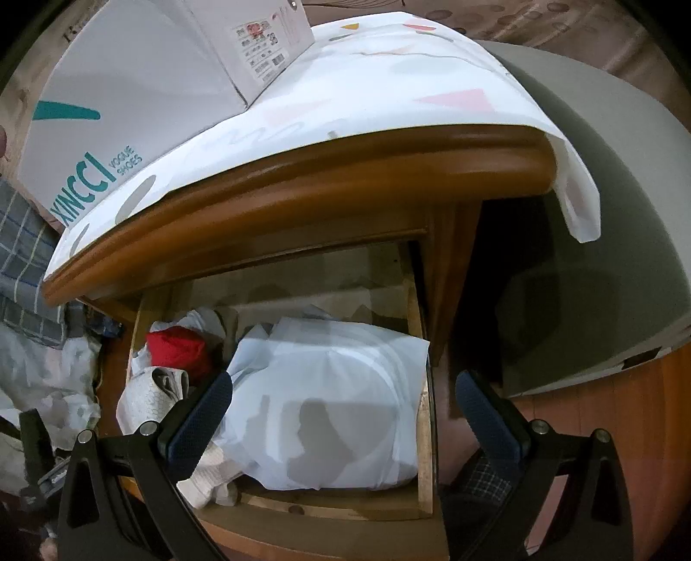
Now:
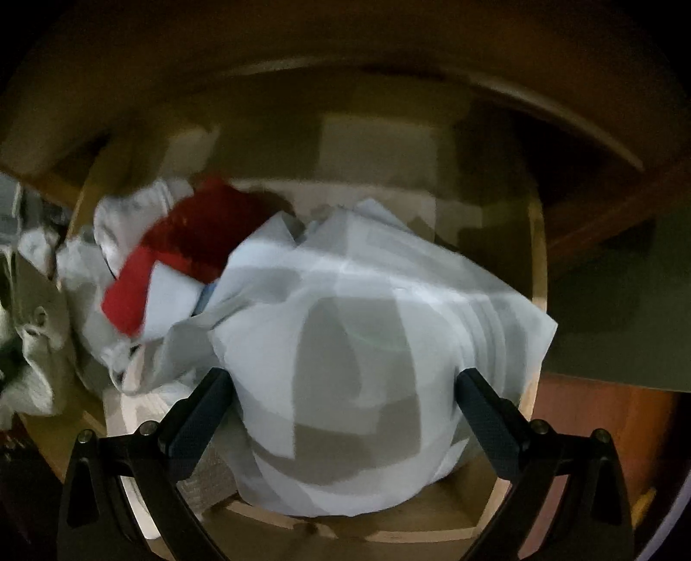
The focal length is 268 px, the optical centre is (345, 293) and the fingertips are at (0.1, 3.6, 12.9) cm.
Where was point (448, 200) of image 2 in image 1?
[378, 288]
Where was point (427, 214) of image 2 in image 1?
[365, 301]
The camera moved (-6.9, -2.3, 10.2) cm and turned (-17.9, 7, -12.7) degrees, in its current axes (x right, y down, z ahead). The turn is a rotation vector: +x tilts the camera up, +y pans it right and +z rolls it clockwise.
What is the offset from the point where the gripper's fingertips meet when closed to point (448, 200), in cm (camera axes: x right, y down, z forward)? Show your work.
Match in image 1: (378, 288)
Lens distortion: too large to triangulate
Depth by eye ≈ 18.5 cm
Right of the camera ≈ 7.9 cm
Down from the camera ≈ -7.1 cm
Offset = (right, down, depth) − fingertips = (7.9, -7.1, 18.5) − (0.1, 3.6, 12.9) = (7.8, -10.7, 5.6) cm
Between the fingers? no
